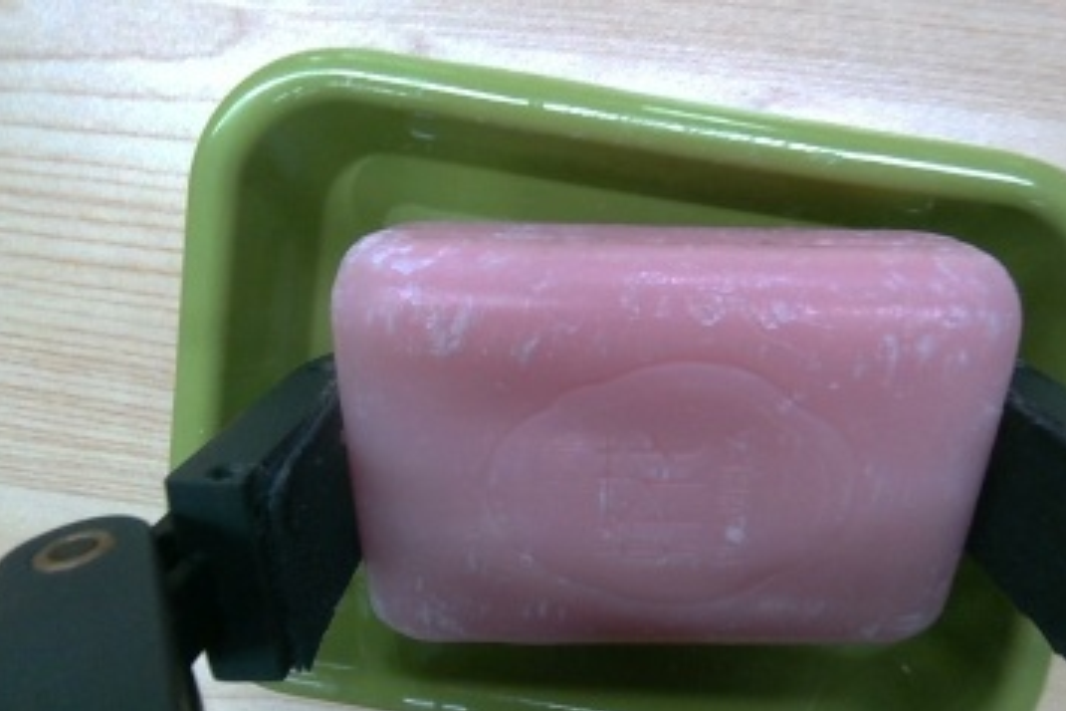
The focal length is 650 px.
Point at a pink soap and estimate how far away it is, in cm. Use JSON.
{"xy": [673, 413], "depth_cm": 7.0}
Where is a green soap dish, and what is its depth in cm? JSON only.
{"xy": [359, 141], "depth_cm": 9.5}
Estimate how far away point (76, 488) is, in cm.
13.0
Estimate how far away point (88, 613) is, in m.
0.05
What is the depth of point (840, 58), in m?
0.12
